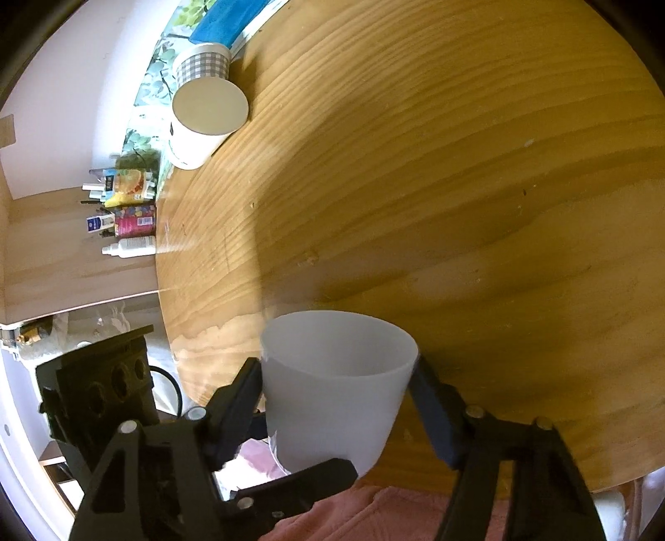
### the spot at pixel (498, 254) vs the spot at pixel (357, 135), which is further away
The spot at pixel (357, 135)

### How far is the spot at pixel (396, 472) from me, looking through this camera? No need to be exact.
Around 14 centimeters

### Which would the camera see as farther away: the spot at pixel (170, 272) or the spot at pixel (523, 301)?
The spot at pixel (170, 272)

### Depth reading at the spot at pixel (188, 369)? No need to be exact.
Around 41 centimeters

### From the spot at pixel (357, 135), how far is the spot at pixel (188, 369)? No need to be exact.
Around 46 centimeters

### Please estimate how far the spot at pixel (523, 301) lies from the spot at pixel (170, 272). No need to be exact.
Around 48 centimeters

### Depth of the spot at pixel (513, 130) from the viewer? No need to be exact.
Around 7 centimeters

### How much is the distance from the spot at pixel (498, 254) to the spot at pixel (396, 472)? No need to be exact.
Around 15 centimeters

